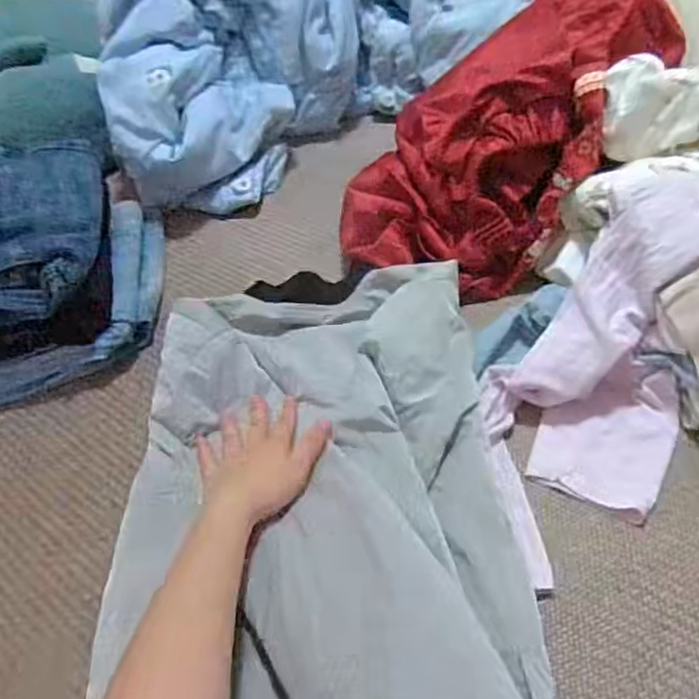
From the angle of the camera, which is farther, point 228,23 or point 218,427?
point 228,23

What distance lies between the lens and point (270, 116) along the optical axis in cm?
87.5

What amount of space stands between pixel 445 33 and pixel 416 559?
2.329 ft

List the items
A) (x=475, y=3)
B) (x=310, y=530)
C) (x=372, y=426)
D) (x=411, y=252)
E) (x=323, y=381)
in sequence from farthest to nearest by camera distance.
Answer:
(x=475, y=3) > (x=411, y=252) > (x=323, y=381) > (x=372, y=426) > (x=310, y=530)

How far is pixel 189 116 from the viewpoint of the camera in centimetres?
82.2

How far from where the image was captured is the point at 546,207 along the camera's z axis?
0.637 metres

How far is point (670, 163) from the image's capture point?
1.864 feet

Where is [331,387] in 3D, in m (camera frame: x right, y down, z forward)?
(-0.016, 0.035, 0.612)

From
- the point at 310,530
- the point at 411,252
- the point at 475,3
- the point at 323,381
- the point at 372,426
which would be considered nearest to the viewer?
the point at 310,530

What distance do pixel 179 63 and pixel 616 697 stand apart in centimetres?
80.7

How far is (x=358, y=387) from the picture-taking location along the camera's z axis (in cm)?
60.1

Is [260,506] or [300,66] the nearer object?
[260,506]

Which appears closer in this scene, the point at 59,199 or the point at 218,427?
the point at 218,427

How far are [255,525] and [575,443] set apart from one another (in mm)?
271

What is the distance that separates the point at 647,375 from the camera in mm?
539

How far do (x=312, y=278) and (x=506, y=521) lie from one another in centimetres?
34.1

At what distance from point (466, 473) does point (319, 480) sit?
119 mm

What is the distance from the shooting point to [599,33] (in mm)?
663

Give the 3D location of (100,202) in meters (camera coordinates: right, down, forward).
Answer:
(-0.282, -0.169, 0.762)

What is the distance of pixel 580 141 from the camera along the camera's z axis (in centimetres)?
60.9

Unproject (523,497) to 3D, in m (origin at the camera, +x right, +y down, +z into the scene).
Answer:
(0.139, 0.117, 0.513)

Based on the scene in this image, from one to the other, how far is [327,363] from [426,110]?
0.312 metres

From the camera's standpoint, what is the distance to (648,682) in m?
0.416
